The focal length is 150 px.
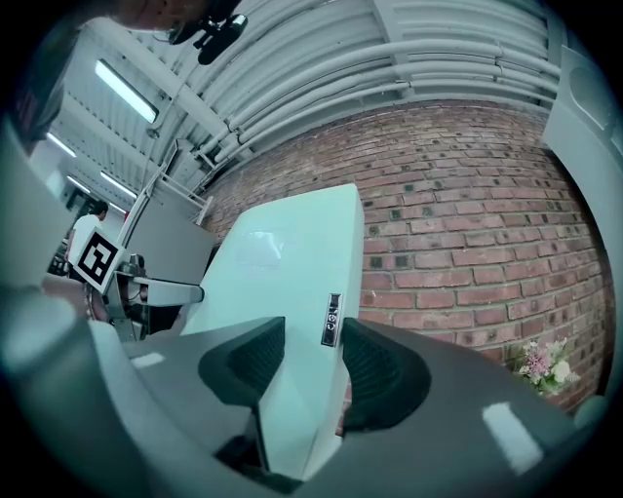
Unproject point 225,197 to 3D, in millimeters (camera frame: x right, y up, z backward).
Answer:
(-875, 522, -1330)

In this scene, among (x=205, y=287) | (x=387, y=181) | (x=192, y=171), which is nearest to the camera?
(x=205, y=287)

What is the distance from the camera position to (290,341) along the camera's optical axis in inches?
3.92

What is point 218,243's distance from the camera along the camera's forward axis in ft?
3.28

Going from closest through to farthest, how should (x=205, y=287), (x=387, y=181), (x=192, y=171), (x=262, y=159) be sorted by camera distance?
(x=205, y=287), (x=387, y=181), (x=262, y=159), (x=192, y=171)

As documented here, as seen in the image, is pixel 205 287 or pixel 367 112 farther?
pixel 367 112

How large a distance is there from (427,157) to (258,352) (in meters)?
0.80

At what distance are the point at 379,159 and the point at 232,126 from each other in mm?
1331

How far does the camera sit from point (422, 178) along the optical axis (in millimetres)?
452

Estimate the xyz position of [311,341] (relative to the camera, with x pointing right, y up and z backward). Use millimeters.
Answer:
(0, -66, -95)

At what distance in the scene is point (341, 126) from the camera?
2.838ft

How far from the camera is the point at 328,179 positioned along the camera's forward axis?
27.14 inches

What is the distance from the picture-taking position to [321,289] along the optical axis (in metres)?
0.11

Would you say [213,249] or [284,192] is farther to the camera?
[213,249]

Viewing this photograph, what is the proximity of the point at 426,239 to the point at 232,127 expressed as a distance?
1665mm

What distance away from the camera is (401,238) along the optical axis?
1.404 feet

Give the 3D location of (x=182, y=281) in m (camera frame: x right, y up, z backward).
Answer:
(-0.742, -0.189, -0.686)

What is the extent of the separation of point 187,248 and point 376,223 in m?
0.99

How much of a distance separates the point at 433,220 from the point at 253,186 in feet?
3.88

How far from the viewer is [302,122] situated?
1025mm

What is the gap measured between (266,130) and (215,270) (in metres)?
1.41

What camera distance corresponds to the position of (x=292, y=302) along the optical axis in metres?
0.11

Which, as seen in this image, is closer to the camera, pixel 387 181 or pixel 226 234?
pixel 387 181
